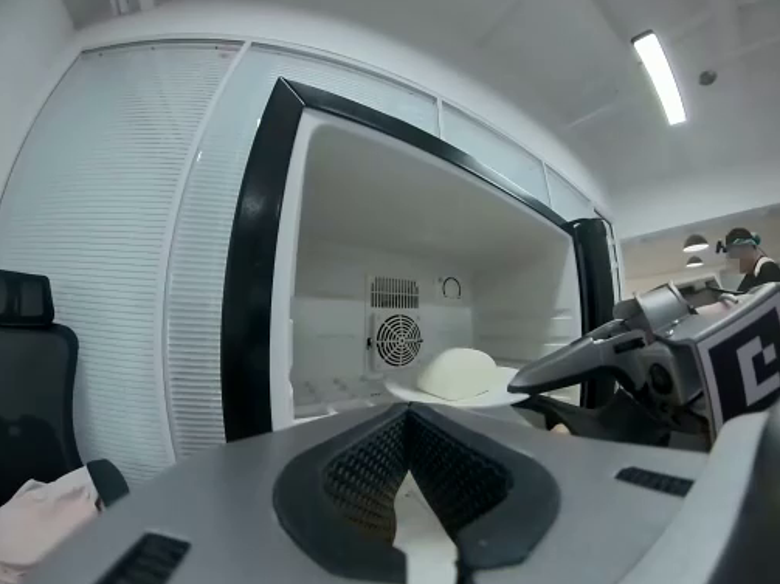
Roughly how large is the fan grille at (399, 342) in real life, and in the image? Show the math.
True size ≈ 8.1 cm
Opposite edges: (399, 313), (399, 366)
Apparent size = 366 - 313 = 53 px
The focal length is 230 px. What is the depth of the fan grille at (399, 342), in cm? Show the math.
Distance = focal length * true size / apparent size = 230 * 8.1 / 53 = 35.2 cm
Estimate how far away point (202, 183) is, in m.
0.573
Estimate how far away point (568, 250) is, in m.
0.300
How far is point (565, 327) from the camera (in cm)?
29.7
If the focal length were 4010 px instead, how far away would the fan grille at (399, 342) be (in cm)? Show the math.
Distance = focal length * true size / apparent size = 4010 * 8.1 / 53 = 612.8 cm
